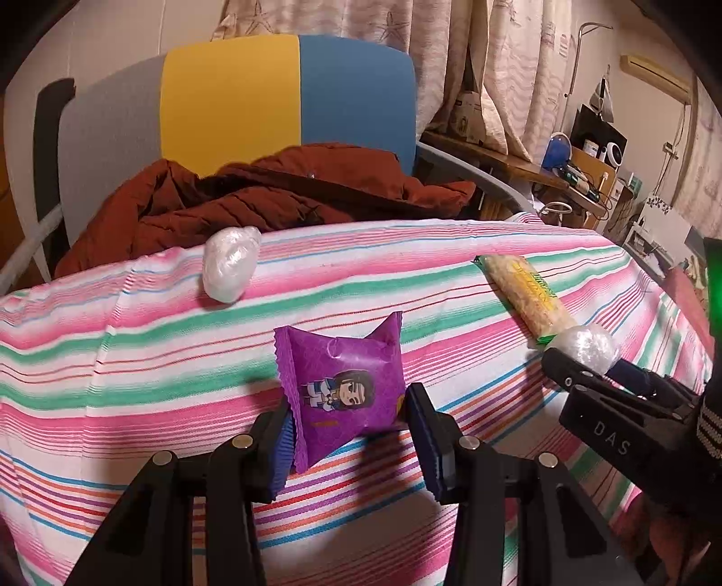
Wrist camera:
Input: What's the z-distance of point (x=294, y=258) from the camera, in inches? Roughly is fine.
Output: 8 inches.
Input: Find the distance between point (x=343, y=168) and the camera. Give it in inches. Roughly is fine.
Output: 14 inches.
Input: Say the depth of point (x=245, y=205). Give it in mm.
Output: 300 millimeters.
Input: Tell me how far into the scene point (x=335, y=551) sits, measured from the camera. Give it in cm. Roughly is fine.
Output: 8 centimeters.
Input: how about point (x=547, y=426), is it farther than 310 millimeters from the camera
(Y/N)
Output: N.
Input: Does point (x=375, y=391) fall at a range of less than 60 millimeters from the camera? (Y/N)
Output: N.
